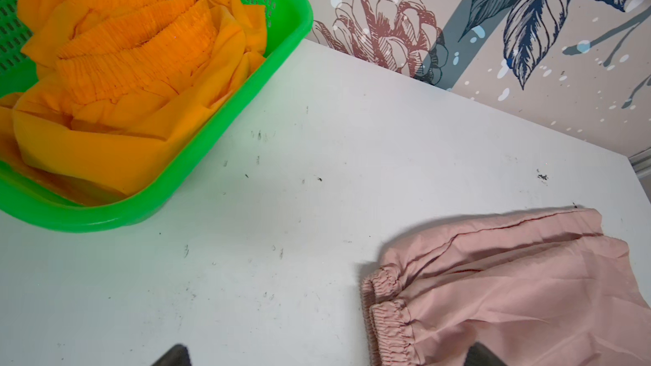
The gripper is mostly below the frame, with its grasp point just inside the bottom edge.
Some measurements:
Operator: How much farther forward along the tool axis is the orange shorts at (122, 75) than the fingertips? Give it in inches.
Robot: 10.0 in
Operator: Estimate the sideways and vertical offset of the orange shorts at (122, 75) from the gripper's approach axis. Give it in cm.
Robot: left: 20.8 cm; up: 6.3 cm
